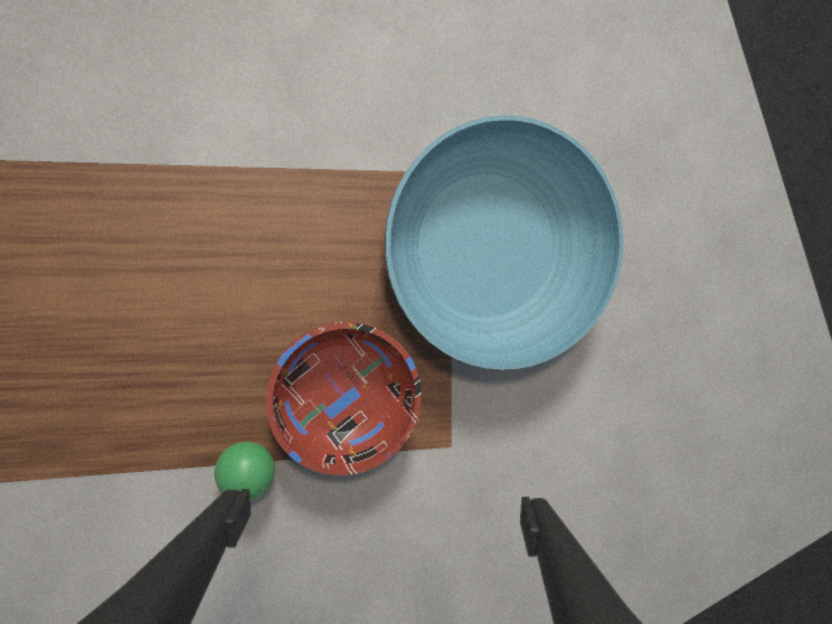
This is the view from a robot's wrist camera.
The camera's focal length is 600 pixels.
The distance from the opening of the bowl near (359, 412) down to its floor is 3.3 cm.
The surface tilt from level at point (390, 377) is 43 degrees.
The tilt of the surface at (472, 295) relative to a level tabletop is 0 degrees.
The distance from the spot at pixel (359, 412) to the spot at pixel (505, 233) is 17.2 cm.
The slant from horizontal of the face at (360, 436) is 43 degrees.
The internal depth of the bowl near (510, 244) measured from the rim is 4.5 cm.
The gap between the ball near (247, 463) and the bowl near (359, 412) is 1.4 cm.
